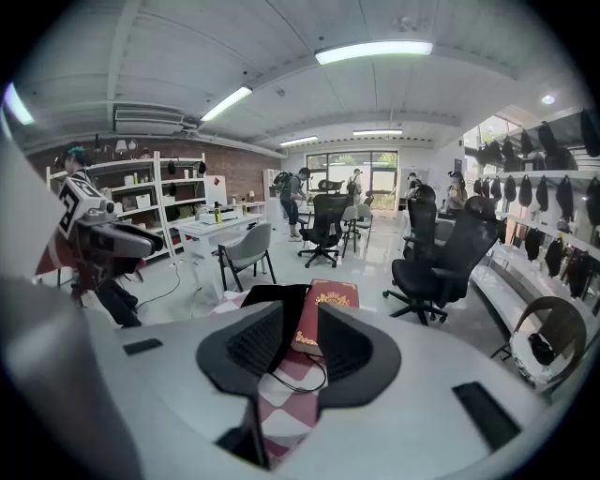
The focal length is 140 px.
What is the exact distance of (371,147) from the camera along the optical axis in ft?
12.557

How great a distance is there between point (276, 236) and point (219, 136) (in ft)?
11.383

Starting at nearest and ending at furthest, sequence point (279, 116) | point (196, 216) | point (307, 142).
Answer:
point (196, 216) < point (279, 116) < point (307, 142)

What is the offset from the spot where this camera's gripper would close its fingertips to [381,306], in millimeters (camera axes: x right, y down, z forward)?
(819, 659, 1094)

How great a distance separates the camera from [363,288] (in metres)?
1.481

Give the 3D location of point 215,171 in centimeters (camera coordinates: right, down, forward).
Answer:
(-233.7, -176.3, 341.1)

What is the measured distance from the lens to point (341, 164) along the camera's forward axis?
4429mm

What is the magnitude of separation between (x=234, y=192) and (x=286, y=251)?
291.3cm

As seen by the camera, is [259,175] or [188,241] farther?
[259,175]

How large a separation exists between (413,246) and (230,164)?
469.7 centimetres

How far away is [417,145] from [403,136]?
1.741ft

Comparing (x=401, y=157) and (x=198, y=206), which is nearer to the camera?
(x=198, y=206)

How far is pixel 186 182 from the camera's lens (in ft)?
8.253

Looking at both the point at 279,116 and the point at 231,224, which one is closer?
the point at 231,224

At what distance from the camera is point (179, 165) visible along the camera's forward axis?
244.4 centimetres

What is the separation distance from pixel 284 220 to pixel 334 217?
10.895 ft

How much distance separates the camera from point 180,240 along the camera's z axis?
97.47 inches

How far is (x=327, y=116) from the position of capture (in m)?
2.794

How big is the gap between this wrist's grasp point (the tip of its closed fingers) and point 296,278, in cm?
169.2

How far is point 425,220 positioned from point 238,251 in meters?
1.660

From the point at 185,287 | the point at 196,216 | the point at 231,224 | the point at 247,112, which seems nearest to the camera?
the point at 231,224

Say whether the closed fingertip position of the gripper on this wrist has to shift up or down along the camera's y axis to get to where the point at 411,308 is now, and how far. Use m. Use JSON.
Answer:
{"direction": "down", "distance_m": 0.589}

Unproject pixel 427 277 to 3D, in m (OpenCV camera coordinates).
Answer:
(1.002, 0.340, 0.849)

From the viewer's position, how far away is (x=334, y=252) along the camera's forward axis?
2.365m

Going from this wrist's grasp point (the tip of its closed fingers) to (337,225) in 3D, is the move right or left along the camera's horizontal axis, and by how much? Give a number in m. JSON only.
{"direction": "right", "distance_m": 0.524}

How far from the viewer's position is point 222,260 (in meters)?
1.193

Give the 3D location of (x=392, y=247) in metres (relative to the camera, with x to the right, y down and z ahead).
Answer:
(1.861, 0.254, 2.522)
